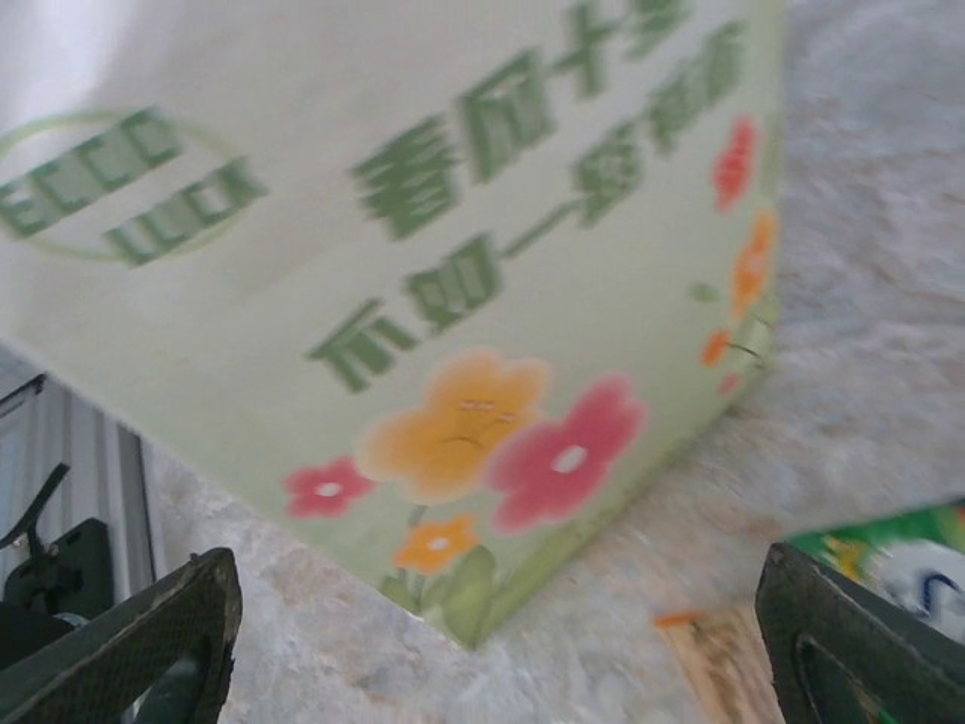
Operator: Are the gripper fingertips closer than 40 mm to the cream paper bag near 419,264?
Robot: No.
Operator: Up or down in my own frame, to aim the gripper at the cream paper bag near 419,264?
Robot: Up.
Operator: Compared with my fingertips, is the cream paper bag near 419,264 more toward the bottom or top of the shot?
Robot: Top.
